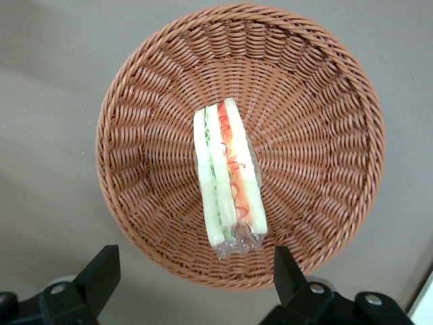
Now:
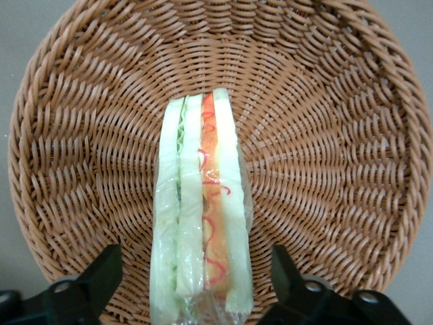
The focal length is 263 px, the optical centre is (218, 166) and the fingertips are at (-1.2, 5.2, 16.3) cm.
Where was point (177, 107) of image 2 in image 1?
[201, 116]
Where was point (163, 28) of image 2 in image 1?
[183, 61]
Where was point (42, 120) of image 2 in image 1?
[114, 139]
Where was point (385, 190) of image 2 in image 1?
[357, 152]
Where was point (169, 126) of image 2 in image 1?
[198, 130]
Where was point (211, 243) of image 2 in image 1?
[238, 197]
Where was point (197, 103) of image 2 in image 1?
[214, 110]
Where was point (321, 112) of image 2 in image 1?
[304, 102]
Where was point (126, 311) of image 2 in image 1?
[186, 260]
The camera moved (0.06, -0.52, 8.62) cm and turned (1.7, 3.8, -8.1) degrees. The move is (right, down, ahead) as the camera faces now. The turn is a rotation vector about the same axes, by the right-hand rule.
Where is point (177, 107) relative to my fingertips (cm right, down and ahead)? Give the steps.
Match in image 1: (201, 116)
Lens distortion: small
With the camera's turn undone = (201, 116) rotated by (-1.7, -3.8, 8.1) degrees = (190, 121)
Parallax in y = 121 - 107 = 14 px
Pixels from centre = 121 - 166 = -45 px
Depth = (focal length * move down - pixels from centre * move ahead) / parallax = (263 * (-0.52) - (-45) * 8.62) / 14 = (-136.76 - (-387.9)) / 14 = 251.14 / 14 = 17.9 cm
Right of the camera = (x - centre x) * depth / focal length = (177 - 218) * 17.9 / 263 = -2.8 cm
Down from the camera = (y - centre y) * depth / focal length = (107 - 166) * 17.9 / 263 = -4.0 cm
From the fingertips = (right, down, depth) - fingertips = (-2.8, -4.0, 17.9) - (-1.2, 5.2, 16.3) = (-1.6, -9.2, 1.6) cm
Would the fingertips close on that exact spot? no
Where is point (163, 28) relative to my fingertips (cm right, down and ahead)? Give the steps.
Match in image 1: (183, 61)
Lens distortion: small
With the camera's turn undone = (183, 61) rotated by (-1.7, -3.8, 8.1) degrees = (180, 64)
Parallax in y = 64 - 28 = 36 px
Pixels from centre = 64 - 166 = -102 px
Depth = (focal length * move down - pixels from centre * move ahead) / parallax = (263 * (-0.52) - (-102) * 8.62) / 36 = (-136.76 - (-879.24)) / 36 = 742.48 / 36 = 20.6 cm
Right of the camera = (x - centre x) * depth / focal length = (163 - 218) * 20.6 / 263 = -4.3 cm
Down from the camera = (y - centre y) * depth / focal length = (28 - 166) * 20.6 / 263 = -10.8 cm
From the fingertips = (right, down, depth) - fingertips = (-4.3, -10.8, 20.6) - (-1.2, 5.2, 16.3) = (-3.1, -16.0, 4.3) cm
Would the fingertips close on that exact spot? no
